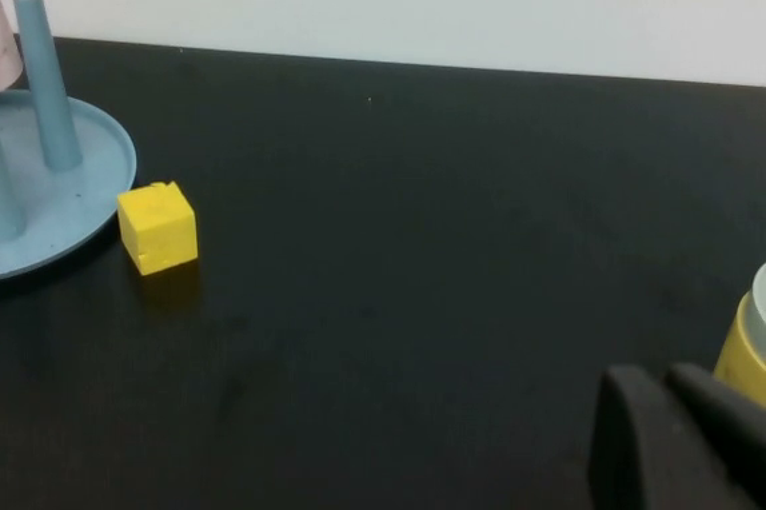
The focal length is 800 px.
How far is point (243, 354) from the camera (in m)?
0.410
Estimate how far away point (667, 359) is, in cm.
42.9
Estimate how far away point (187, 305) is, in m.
0.432
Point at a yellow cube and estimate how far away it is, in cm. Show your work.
Position in the image: (156, 215)
Endpoints: (146, 187), (170, 266)
Apparent size = sqrt((170 - 146)**2 + (266 - 187)**2) = 83 px
Actual size ~ 4.7 cm
Distance from the camera = focal length * actual size / apparent size = 800 * 4.7 / 83 = 45.3 cm
